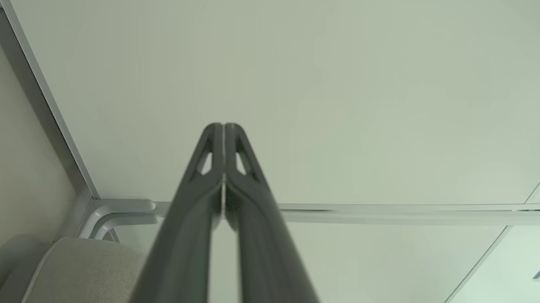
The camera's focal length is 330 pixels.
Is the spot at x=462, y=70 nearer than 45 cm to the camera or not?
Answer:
No
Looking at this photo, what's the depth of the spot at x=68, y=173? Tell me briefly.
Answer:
The depth of the spot at x=68, y=173 is 82.9 cm.
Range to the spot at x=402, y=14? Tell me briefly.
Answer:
The spot at x=402, y=14 lies at roughly 54.7 cm from the camera.
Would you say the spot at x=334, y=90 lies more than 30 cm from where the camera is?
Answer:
Yes
